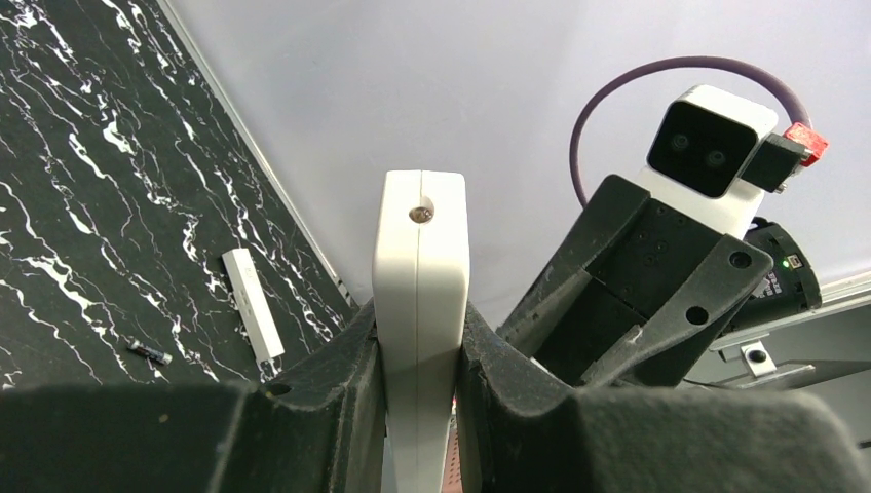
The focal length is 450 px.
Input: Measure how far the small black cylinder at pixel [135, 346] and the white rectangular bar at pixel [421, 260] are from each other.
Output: approx. 45.6 centimeters
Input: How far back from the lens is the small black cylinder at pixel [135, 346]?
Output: approx. 43.2 centimeters
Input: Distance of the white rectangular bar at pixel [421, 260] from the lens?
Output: approx. 8.9 centimeters
